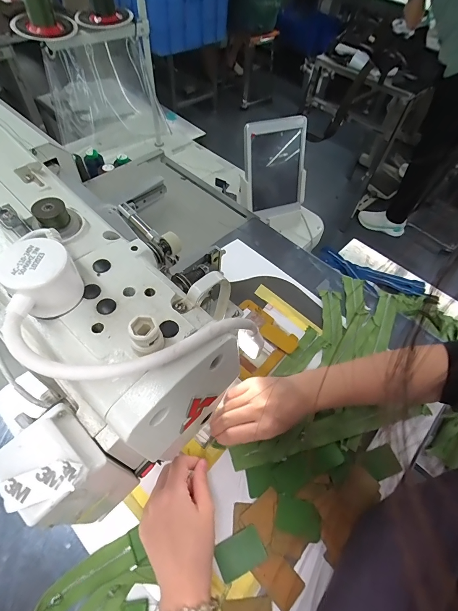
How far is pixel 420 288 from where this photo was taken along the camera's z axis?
92.4 centimetres

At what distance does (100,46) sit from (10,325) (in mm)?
841

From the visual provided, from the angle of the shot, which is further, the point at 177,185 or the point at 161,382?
the point at 177,185

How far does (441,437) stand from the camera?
2.173 feet

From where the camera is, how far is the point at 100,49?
2.410 ft

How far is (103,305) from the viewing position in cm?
20.9

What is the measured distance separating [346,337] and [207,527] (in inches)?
13.02

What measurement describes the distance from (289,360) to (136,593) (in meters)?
0.32

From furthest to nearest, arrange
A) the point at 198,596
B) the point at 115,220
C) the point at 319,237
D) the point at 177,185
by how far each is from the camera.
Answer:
the point at 319,237
the point at 177,185
the point at 115,220
the point at 198,596

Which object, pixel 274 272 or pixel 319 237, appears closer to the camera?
pixel 274 272

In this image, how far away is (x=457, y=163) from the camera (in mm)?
1647

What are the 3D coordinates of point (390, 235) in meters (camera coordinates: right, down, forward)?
(0.968, -0.421, 1.893)

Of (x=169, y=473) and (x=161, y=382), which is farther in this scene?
(x=169, y=473)

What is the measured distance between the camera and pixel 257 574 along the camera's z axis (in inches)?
13.36

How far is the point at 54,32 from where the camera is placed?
0.68m

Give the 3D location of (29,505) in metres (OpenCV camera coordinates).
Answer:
(-0.098, 0.098, 0.156)

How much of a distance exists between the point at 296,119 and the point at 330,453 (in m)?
0.66

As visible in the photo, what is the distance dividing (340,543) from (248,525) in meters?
0.10

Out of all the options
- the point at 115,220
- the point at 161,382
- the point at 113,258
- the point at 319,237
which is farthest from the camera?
the point at 319,237

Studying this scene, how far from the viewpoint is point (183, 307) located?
219 mm

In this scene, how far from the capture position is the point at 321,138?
178.8 centimetres

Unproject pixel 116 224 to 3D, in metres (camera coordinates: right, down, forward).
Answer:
(-0.169, -0.121, 0.476)

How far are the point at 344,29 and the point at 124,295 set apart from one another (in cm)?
233.6
